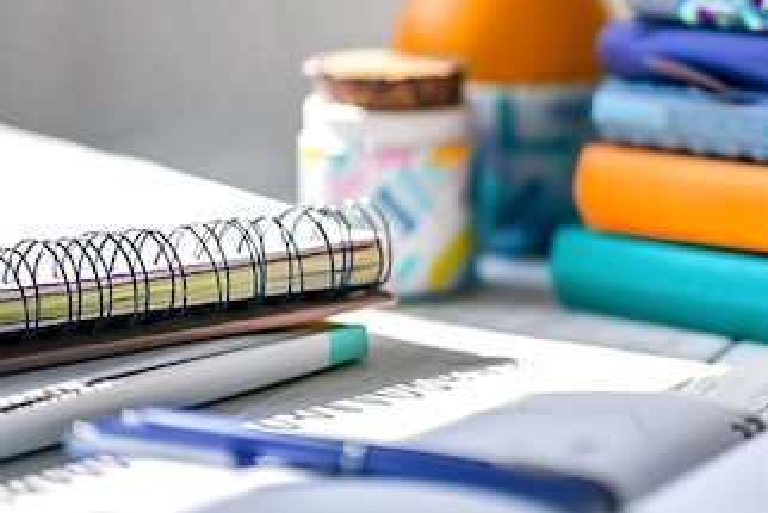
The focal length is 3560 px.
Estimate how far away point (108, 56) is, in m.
1.58
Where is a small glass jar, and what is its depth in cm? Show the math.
Position in the image: (394, 165)
Opposite edges: (335, 58), (461, 285)
Span in the image = sqrt((461 - 335)^2 + (285 - 58)^2) = 260 px
Real span ≈ 9.0 cm
Depth = focal length * real span / span in the image = 3560 * 9.0 / 260 = 123.2 cm
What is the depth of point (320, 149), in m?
1.23
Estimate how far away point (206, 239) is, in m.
1.11
